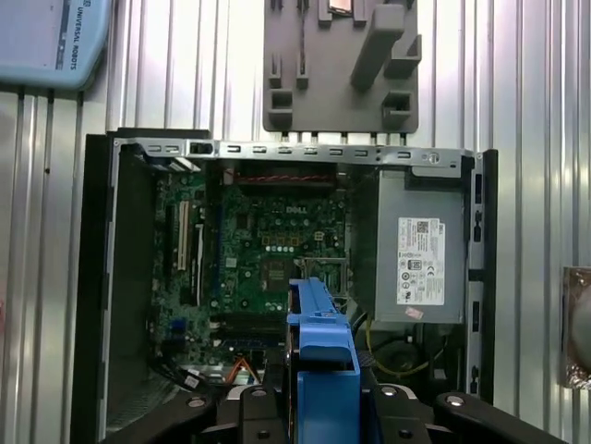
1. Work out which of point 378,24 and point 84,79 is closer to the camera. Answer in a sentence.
Point 378,24 and point 84,79 differ in depth, and the closer of them is point 378,24.
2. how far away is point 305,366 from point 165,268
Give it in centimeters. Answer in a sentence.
The 3D distance between point 165,268 and point 305,366 comes to 37.0 cm.
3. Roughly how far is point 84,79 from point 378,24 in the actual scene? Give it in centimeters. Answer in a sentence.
The real-world distance between point 84,79 and point 378,24 is approximately 36.6 cm.
